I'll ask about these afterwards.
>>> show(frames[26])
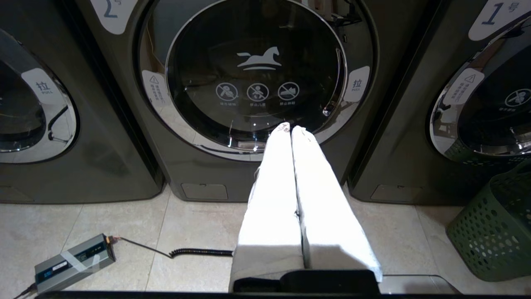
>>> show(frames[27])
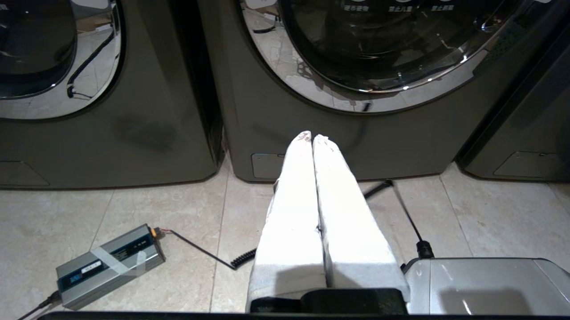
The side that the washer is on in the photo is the left.
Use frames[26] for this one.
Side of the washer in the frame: left.
